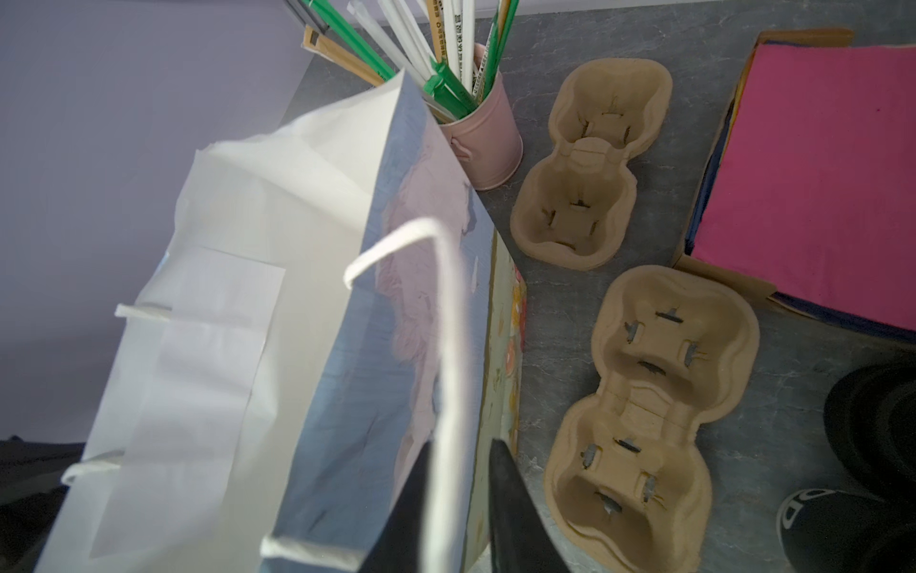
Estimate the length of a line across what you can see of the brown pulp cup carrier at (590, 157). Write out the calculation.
Actual size: about 21.3 cm
Opposite edges: (554, 263), (624, 59)
Size in the image = sqrt((624 - 554)^2 + (263 - 59)^2) = 216 px
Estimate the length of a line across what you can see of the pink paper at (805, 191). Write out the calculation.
Actual size: about 19.8 cm
Opposite edges: (803, 299), (809, 48)
Size in the image = sqrt((809 - 803)^2 + (299 - 48)^2) = 251 px
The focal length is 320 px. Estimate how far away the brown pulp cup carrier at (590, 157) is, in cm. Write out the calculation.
Distance from the camera = focal length * actual size / size in the image = 320 * 21.3 / 216 = 31.6 cm
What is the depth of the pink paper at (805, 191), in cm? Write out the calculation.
Distance from the camera = focal length * actual size / size in the image = 320 * 19.8 / 251 = 25.2 cm
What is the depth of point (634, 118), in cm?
34.1
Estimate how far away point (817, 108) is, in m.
0.250
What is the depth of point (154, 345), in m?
0.152
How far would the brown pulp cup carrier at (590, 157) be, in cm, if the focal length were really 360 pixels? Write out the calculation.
Distance from the camera = focal length * actual size / size in the image = 360 * 21.3 / 216 = 35.5 cm
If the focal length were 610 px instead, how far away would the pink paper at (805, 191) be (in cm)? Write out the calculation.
Distance from the camera = focal length * actual size / size in the image = 610 * 19.8 / 251 = 48.1 cm
